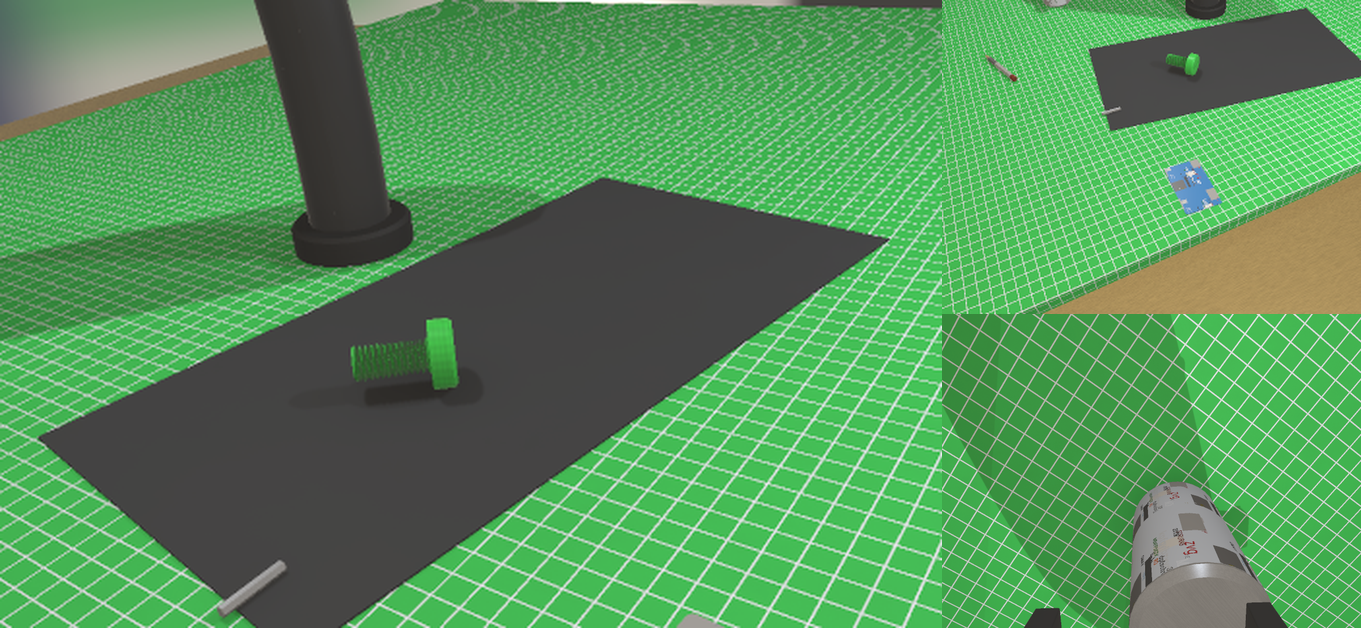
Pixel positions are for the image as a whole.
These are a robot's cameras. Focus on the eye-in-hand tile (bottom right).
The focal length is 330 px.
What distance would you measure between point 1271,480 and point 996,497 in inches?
8.39

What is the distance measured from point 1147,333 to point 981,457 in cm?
15.1

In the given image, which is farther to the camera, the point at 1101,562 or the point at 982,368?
the point at 1101,562

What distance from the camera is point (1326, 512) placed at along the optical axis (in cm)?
26.4

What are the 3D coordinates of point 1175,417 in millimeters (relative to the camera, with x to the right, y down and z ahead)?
(18, -39, 239)

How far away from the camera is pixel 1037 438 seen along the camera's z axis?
0.787 ft

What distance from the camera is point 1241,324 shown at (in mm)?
223

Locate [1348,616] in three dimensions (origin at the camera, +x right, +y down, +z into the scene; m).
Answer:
(0.177, 0.131, 0.293)

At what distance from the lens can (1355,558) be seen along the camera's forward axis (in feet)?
0.909

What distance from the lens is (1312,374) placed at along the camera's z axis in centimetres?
23.4

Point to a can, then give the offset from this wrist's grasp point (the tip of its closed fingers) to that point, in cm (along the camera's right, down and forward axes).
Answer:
(1188, 564), offset (1.5, -1.5, 2.4)

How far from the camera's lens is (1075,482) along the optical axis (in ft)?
0.821

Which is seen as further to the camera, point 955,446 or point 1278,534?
point 1278,534

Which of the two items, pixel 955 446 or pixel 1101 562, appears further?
pixel 1101 562

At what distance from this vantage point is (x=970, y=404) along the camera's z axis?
23.2 centimetres

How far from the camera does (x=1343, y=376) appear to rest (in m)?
0.235

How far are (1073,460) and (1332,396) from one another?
0.196m

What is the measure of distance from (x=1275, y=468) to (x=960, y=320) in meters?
0.245
